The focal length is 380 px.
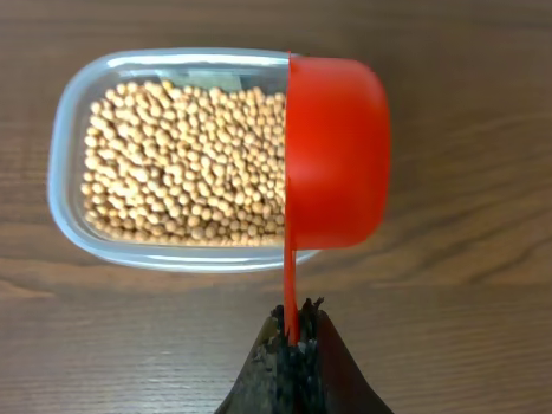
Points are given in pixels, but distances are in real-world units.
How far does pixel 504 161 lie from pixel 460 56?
8.7 cm

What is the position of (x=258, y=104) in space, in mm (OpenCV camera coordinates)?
(-11, -62, 234)

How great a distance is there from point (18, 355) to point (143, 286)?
3.69 inches

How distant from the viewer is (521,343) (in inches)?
9.89

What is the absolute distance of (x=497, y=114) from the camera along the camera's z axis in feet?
0.916

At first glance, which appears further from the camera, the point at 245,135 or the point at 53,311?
the point at 53,311

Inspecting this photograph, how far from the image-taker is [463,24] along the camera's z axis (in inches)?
11.52

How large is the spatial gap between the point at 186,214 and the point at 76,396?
0.148 meters

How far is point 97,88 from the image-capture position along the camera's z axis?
220 millimetres

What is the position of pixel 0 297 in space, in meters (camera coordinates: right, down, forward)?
(-0.189, 0.062, 0.267)

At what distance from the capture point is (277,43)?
295mm

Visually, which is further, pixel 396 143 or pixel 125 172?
pixel 396 143

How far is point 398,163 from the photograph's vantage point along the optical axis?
276 millimetres

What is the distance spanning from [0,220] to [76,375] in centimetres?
12.2

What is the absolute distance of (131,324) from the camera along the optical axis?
0.859 feet

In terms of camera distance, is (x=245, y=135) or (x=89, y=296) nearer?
(x=245, y=135)

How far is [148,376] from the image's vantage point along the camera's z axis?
256 millimetres
